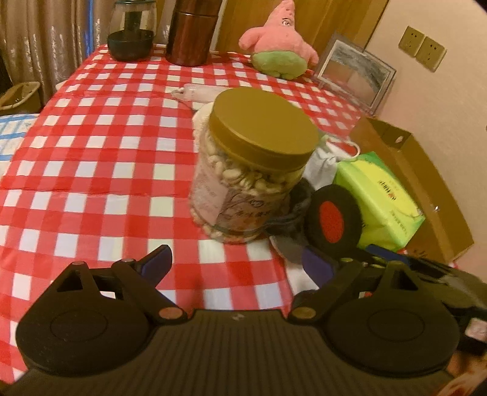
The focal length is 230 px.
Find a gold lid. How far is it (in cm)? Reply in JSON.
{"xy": [254, 124], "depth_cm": 16.3}
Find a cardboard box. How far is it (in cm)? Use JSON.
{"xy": [403, 150], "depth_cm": 48.3}
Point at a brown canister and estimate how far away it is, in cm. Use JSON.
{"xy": [193, 23], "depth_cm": 39.9}
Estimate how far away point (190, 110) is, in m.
0.374
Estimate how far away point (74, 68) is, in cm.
114.1
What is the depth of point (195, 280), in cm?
21.2
